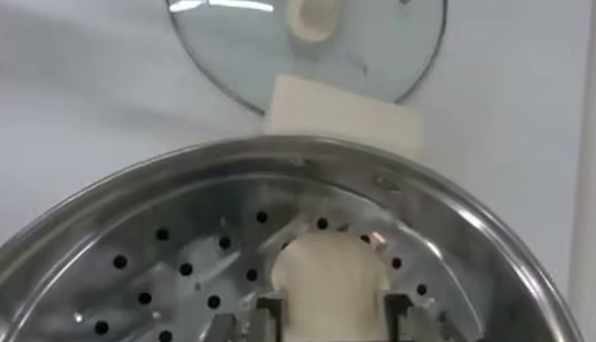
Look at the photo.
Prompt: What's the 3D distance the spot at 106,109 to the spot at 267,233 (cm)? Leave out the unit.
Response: 20.7

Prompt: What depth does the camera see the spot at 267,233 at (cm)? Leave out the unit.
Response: 25.2

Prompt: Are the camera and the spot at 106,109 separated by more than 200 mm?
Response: yep

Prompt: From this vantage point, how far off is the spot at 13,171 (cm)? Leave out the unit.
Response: 35.0

